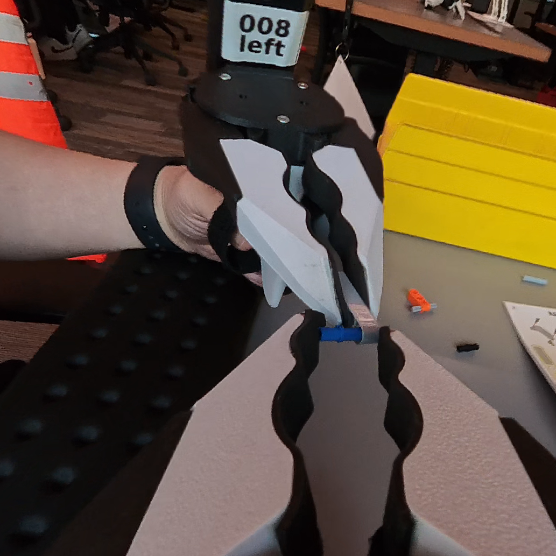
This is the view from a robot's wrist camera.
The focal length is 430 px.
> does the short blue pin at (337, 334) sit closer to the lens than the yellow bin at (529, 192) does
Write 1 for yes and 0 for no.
1
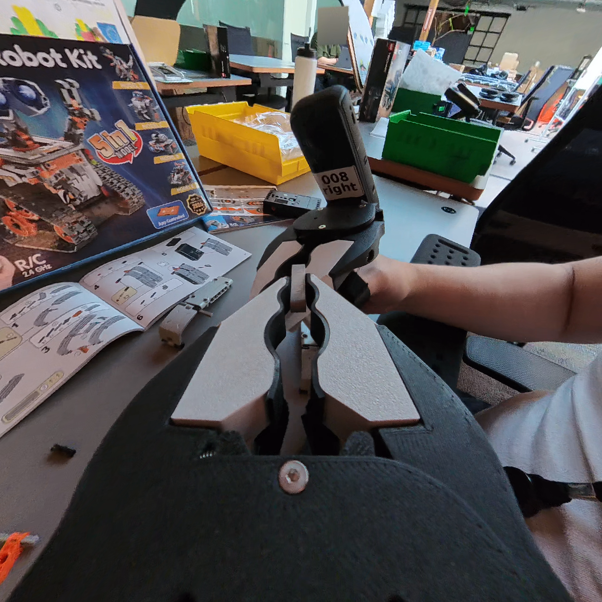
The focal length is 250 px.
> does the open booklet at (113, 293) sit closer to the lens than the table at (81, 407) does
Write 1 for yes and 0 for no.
0
